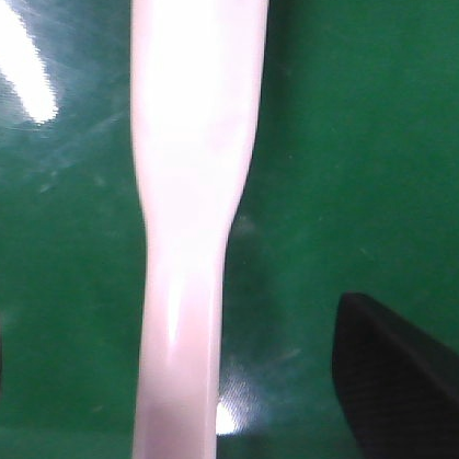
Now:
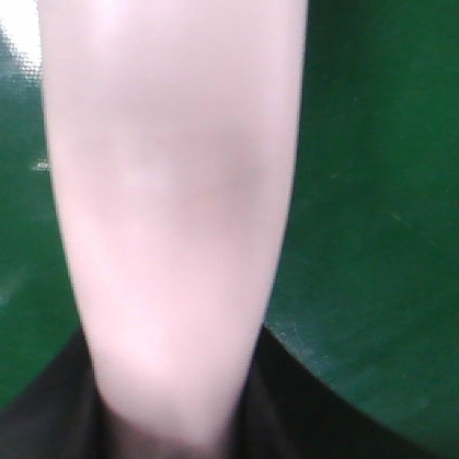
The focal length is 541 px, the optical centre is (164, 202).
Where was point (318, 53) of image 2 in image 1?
[310, 132]
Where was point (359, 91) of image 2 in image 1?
[337, 160]
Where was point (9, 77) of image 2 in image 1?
[94, 133]
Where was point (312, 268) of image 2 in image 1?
[300, 286]
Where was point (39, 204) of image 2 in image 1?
[104, 225]
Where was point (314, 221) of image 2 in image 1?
[303, 251]
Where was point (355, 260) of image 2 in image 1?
[331, 281]
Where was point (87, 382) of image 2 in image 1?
on the gripper
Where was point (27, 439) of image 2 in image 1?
on the gripper
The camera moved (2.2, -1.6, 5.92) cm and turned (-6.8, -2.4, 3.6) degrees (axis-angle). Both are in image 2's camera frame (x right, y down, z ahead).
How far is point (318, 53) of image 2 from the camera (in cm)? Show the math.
Same point in image 1: (310, 132)
Lens distortion: small
Without the rotation = (310, 132) rotated by (6.8, 2.4, -3.6) degrees = (332, 54)
Shift in x = 332 - 318 = 14 px
Pixels from centre = 332 - 164 = 168 px
Depth = (focal length * move right - pixels from centre * move ahead) / shift = (541 * 2.2 - 168 * 5.92) / 14 = (1190.2 - 994.56) / 14 = 195.64 / 14 = 14.0 cm
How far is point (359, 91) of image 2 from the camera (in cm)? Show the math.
Same point in image 1: (337, 160)
Lens distortion: small
Without the rotation = (337, 160) rotated by (6.8, 2.4, -3.6) degrees = (361, 81)
Shift in y = 81 - 91 = -10 px
Pixels from centre = 81 - 202 = -121 px
Depth = (focal length * move down - pixels from centre * move ahead) / shift = (541 * (-1.6) - (-121) * 5.92) / (-10) = (-865.6 - (-716.32)) / (-10) = -149.28 / (-10) = 14.9 cm
